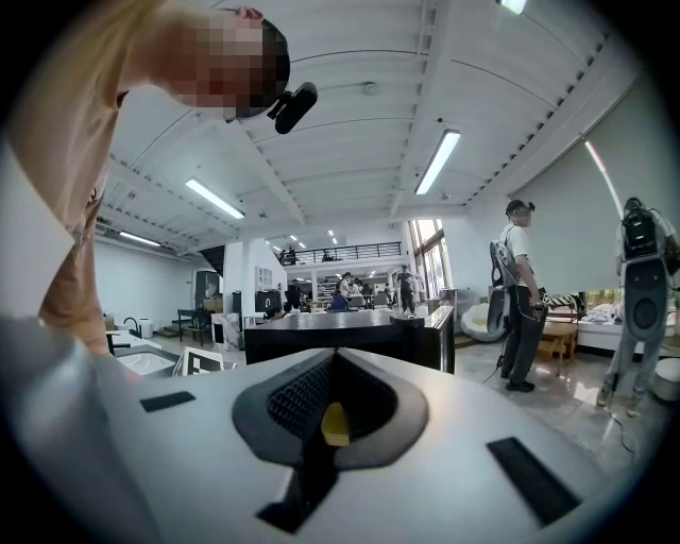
Relative to the camera, the spot at (421, 260) sits at a depth of 4.45 m.
In camera coordinates, the spot at (448, 174) has a depth of 2.10 m.
Relative to the camera, the spot at (291, 219) sits at a depth of 3.37 m.
Of the spot at (462, 230) and the spot at (336, 196), nearest the camera position is the spot at (336, 196).
